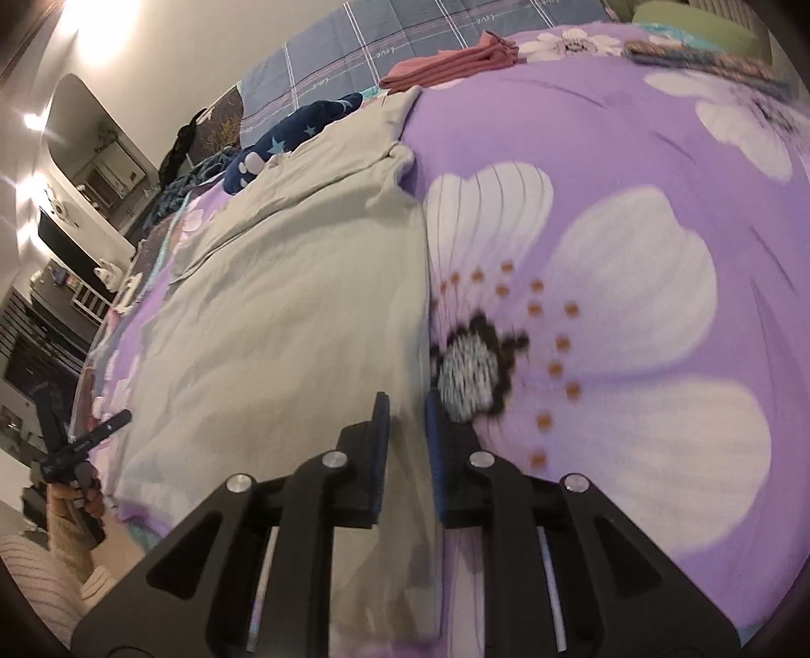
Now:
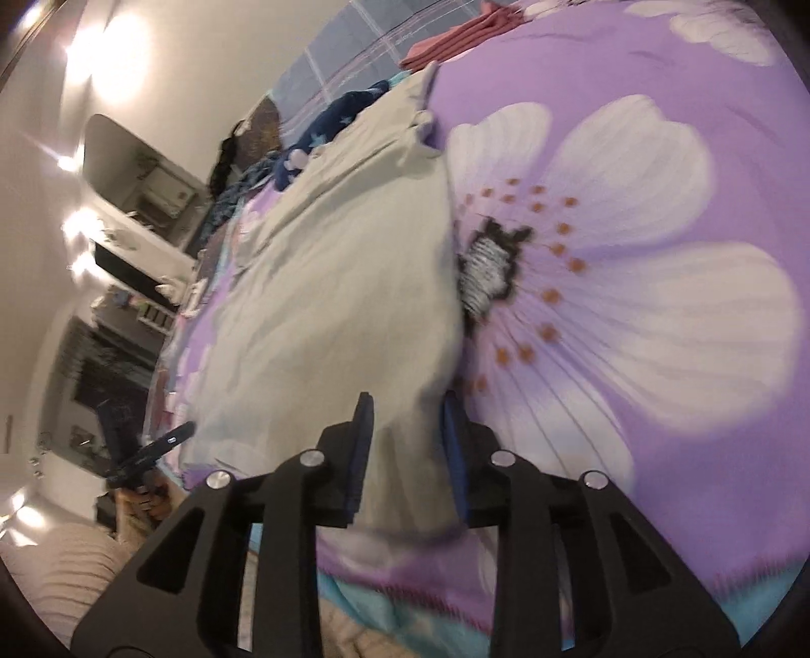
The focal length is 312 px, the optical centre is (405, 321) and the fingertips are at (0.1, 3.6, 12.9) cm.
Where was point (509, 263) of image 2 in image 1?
[498, 376]
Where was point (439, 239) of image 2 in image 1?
[409, 311]
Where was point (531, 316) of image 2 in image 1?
[519, 437]
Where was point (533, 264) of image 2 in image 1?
[526, 379]
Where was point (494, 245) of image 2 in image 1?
[482, 347]
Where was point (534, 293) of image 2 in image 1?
[524, 413]
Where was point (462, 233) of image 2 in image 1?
[442, 318]
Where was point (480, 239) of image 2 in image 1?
[465, 336]
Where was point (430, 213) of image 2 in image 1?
[400, 276]
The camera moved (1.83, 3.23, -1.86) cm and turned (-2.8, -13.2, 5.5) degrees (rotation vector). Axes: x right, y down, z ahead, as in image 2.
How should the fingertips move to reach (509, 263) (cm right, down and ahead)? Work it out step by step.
In image 1: (498, 376)
Lens distortion: small
Corrected for the turn = (498, 376) rotated by (2.8, 13.2, -5.5) degrees = (587, 352)
Shift in y = 352 − 263 = 89 px
Pixels from centre = 352 − 321 = 31 px
Depth = (focal length × move down − pixels from centre × move ahead) / shift = (312 × 3.23 − 31 × (-1.86)) / 89 = (1007.76 − (-57.66)) / 89 = 1065.42 / 89 = 12.0 cm
Right of the camera ≈ 4.2 cm
Down from the camera ≈ -2.3 cm
From the fingertips = (right, down, depth) − fingertips = (4.2, -2.3, 12.0) − (0.1, 3.6, 12.9) = (4.1, -5.9, -0.9) cm
Would the fingertips close on that exact spot? no
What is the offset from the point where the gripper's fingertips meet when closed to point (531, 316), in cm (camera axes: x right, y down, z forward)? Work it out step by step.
In image 1: (519, 437)
Lens distortion: too large to triangulate
Depth ≈ 11.0 cm
Right of the camera ≈ 4.7 cm
Down from the camera ≈ -0.2 cm
From the fingertips = (right, down, depth) − fingertips = (4.7, -0.2, 11.0) − (0.1, 3.6, 12.9) = (4.6, -3.8, -1.9) cm
Would the fingertips close on that exact spot? no
